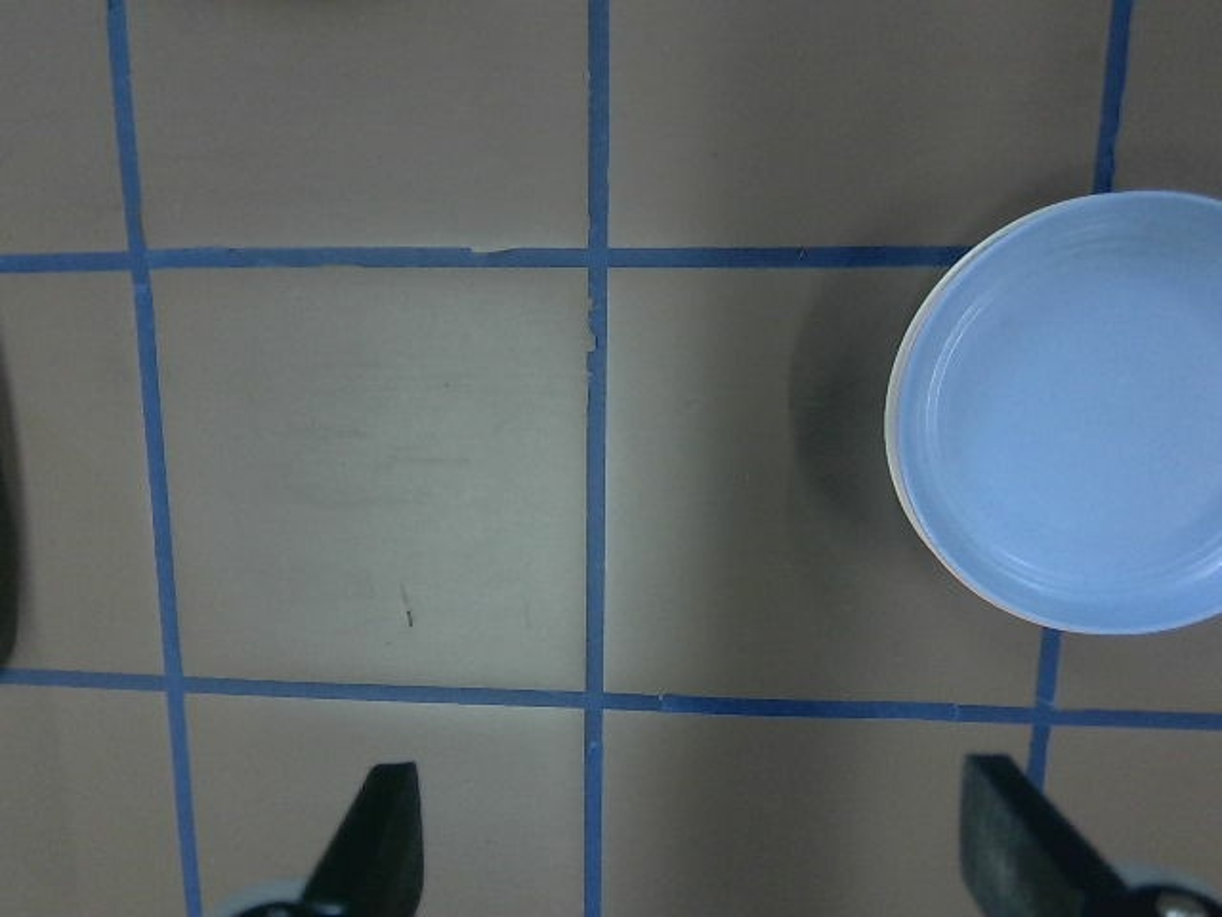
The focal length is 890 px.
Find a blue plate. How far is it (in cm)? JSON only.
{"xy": [1054, 400], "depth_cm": 43.4}
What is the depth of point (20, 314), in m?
0.473
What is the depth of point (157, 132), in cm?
45.0
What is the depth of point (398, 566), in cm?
48.3
